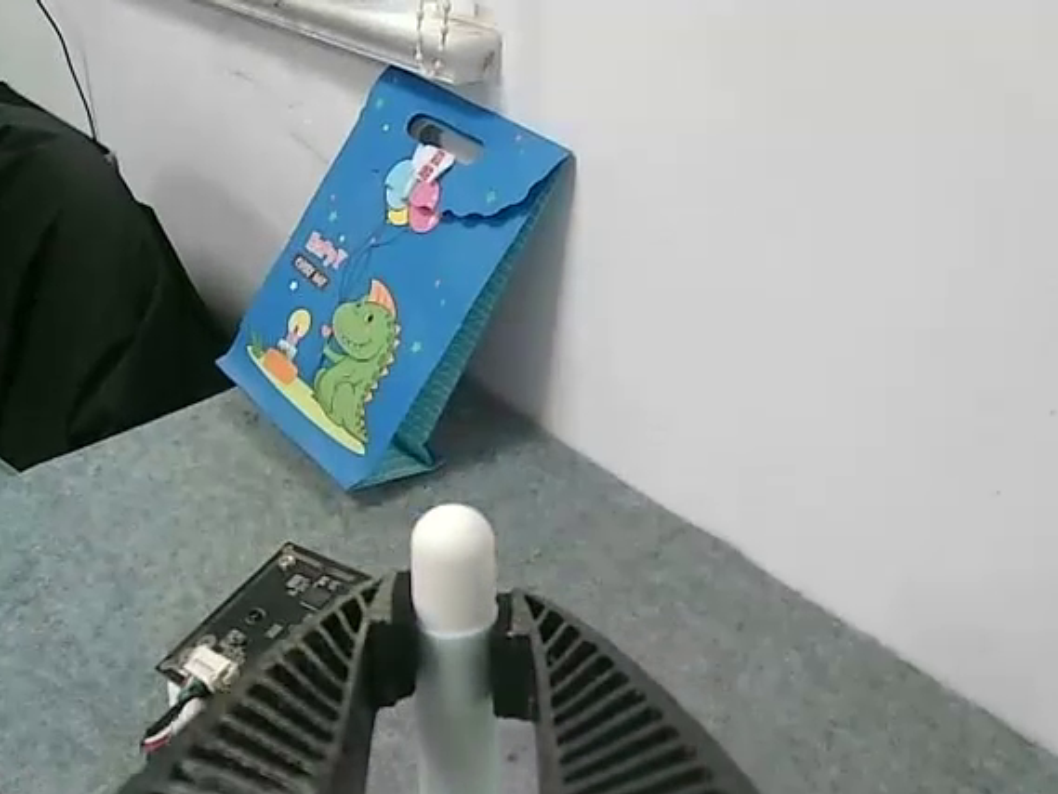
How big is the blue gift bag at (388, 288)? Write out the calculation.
Physical span ~ 27.5 cm
Edges: (307, 452), (479, 108)
Span in the image = sqrt((479 - 307)**2 + (452 - 108)**2) = 385 px
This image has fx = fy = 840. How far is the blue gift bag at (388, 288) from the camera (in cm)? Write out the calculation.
Distance = focal length * physical span / span in the image = 840 * 27.5 / 385 = 60.0 cm
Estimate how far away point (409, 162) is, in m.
0.625
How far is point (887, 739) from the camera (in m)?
0.454
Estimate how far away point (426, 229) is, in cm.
60.8
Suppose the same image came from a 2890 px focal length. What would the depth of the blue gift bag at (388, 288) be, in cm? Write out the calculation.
Distance = focal length * physical span / span in the image = 2890 * 27.5 / 385 = 206.4 cm
